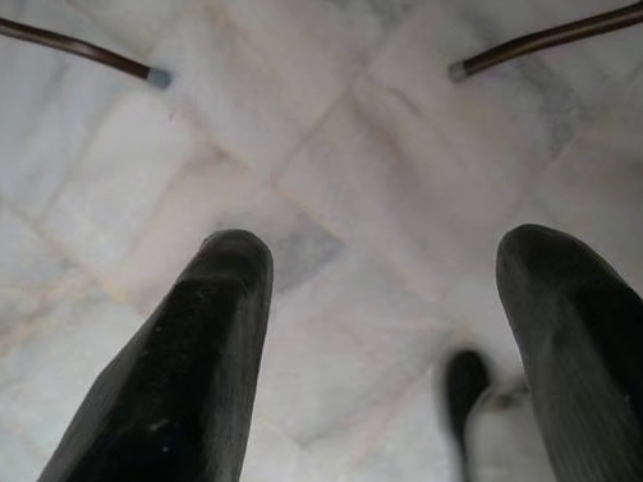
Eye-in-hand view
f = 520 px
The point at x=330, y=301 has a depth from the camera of 67.8cm.
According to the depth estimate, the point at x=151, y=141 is 74.8cm from the camera.
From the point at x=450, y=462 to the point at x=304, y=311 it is 25.9cm.
